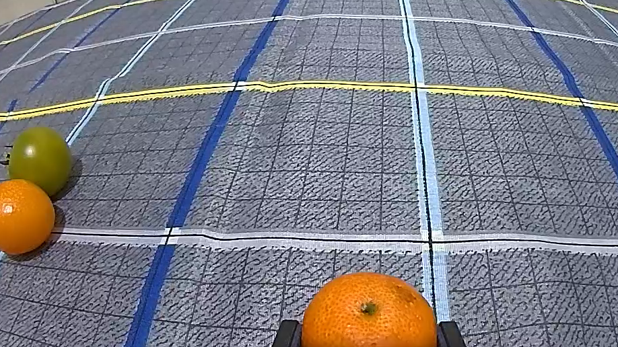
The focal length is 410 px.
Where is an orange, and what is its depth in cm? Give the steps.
Pixel: (369, 325)
Edge pixels: (301, 338), (435, 338)
Size in pixels = 435 - 301 = 134 px
Real size: about 3.5 cm
Distance = focal length * real size / size in pixels = 410 * 3.5 / 134 = 10.7 cm
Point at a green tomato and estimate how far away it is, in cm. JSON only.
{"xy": [40, 159], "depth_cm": 15.1}
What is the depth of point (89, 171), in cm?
18.2
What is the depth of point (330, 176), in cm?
17.5
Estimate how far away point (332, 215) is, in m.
0.16
